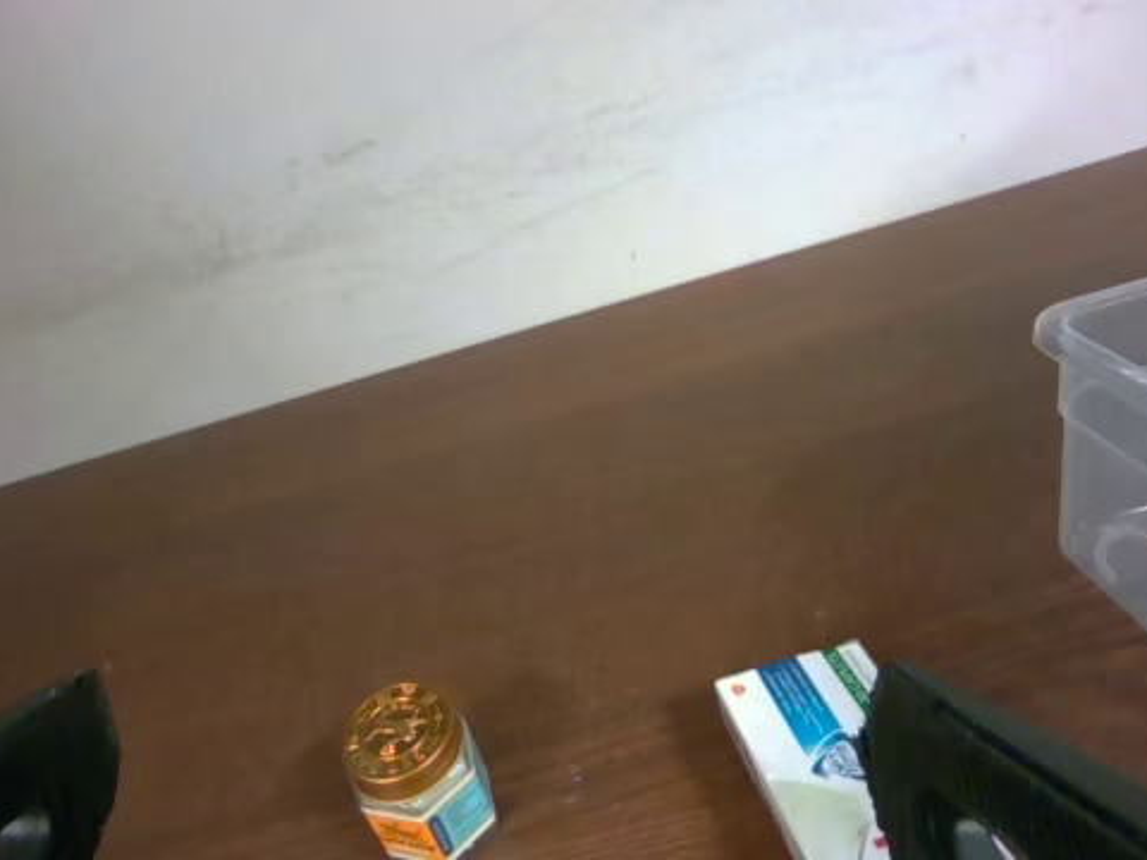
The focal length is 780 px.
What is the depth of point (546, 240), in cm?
59.5
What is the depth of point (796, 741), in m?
0.234
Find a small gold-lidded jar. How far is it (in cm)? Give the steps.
Position in the image: (412, 760)
Edges: (359, 797), (476, 749)
Apparent size = √((476 - 359)² + (797 - 749)²) = 126 px
True size ≈ 3.9 cm
Depth = focal length · true size / apparent size = 780 · 3.9 / 126 = 24.1 cm
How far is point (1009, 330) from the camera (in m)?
0.443
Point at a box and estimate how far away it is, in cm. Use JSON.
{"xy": [794, 703], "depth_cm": 24.6}
